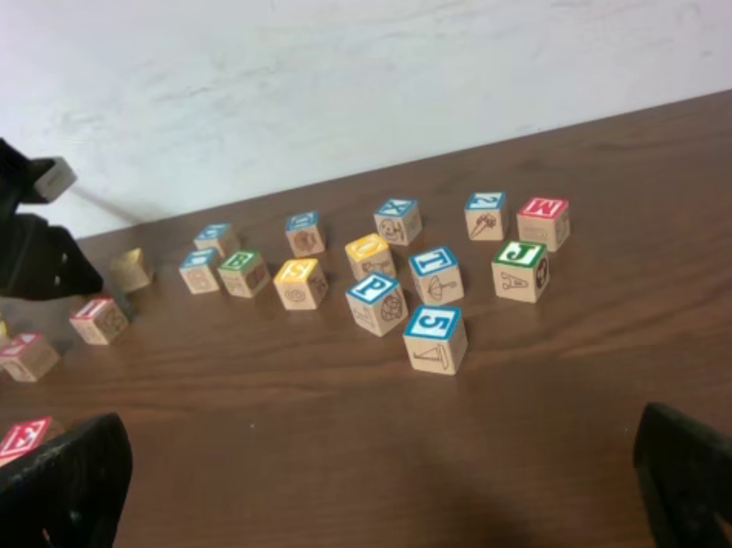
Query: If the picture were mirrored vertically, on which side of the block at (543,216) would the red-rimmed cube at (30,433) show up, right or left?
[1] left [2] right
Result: 1
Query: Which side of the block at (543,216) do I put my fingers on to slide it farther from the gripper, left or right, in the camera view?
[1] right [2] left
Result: 2
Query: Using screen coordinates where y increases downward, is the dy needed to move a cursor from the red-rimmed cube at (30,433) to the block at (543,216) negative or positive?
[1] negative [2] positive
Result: 1
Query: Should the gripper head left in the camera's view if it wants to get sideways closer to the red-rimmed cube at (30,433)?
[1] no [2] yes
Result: 2
